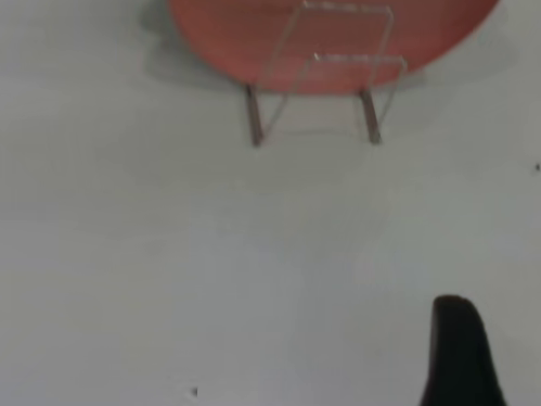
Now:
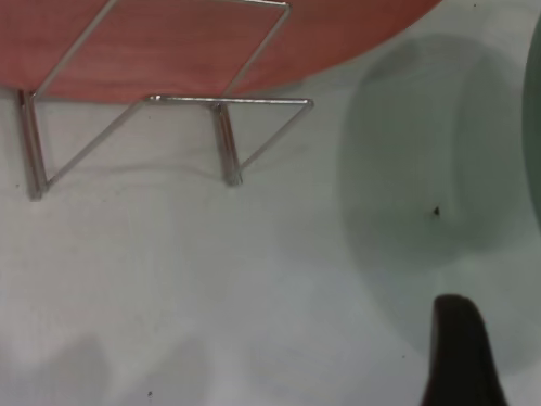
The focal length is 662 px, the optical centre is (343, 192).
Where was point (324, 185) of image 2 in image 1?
[443, 146]
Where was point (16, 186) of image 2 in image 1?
[246, 140]
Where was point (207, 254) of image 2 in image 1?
[359, 186]
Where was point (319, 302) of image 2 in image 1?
[439, 224]
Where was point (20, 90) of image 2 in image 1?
[247, 85]
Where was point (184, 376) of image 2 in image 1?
[345, 259]
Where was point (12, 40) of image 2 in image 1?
[244, 52]
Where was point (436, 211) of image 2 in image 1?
[536, 167]
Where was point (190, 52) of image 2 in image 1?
[345, 58]
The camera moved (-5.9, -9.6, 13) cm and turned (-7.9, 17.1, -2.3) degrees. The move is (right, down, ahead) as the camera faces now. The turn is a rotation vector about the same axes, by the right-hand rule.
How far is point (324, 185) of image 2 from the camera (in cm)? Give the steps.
In image 1: (443, 146)
Lens distortion: small
Without the rotation = (443, 146) rotated by (7.9, -17.1, 2.3) degrees = (247, 52)
Shift in y = 52 - 185 = -133 px
Pixels from centre = 52 - 192 = -140 px
Depth = (focal length · move down - pixels from centre · move ahead) / shift = (662 · (-9.6) - (-140) · 13) / (-133) = (-6355.2 - (-1820)) / (-133) = -4535.2 / (-133) = 34.1 cm
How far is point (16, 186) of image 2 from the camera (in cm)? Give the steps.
In image 1: (246, 140)
Lens distortion: small
Without the rotation = (246, 140) rotated by (7.9, -17.1, 2.3) degrees = (28, 28)
Shift in y = 28 - 186 = -158 px
Pixels from centre = 28 - 192 = -164 px
Depth = (focal length · move down - pixels from centre · move ahead) / shift = (662 · (-9.6) - (-164) · 13) / (-158) = (-6355.2 - (-2132)) / (-158) = -4223.2 / (-158) = 26.7 cm
